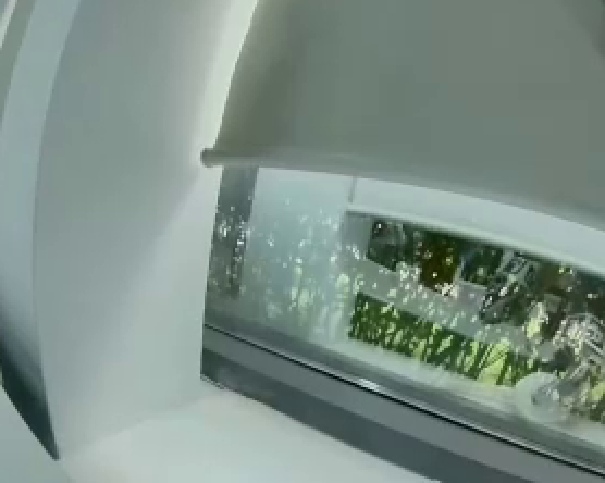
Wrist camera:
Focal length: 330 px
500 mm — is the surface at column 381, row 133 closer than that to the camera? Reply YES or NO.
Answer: YES
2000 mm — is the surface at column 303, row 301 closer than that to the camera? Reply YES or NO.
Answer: YES
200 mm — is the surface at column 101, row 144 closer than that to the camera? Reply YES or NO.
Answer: NO
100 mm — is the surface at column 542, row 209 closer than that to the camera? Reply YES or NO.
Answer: NO
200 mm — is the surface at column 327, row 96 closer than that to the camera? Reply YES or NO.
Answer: NO
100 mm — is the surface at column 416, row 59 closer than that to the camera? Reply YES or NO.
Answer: NO
